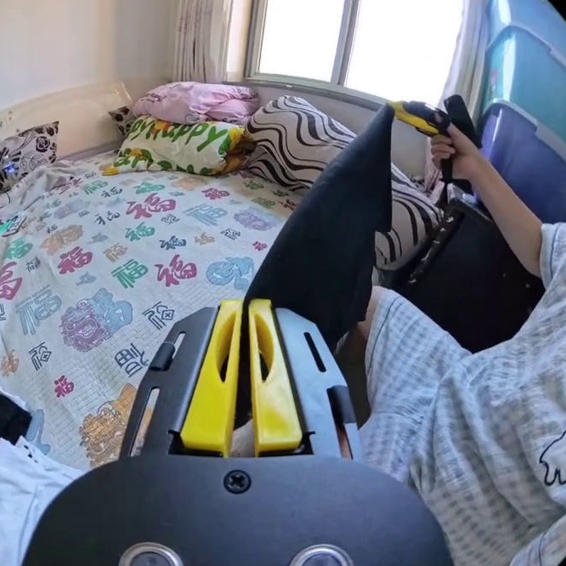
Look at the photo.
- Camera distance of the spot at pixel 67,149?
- 135.1 cm
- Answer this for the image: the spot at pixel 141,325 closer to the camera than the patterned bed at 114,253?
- yes
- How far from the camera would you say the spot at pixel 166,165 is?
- 136.4 cm
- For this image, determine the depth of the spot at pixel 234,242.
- 89.2 cm
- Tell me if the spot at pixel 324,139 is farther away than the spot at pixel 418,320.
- yes
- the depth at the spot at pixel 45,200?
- 94.0 cm
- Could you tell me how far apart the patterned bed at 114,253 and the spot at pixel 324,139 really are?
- 106.9 cm
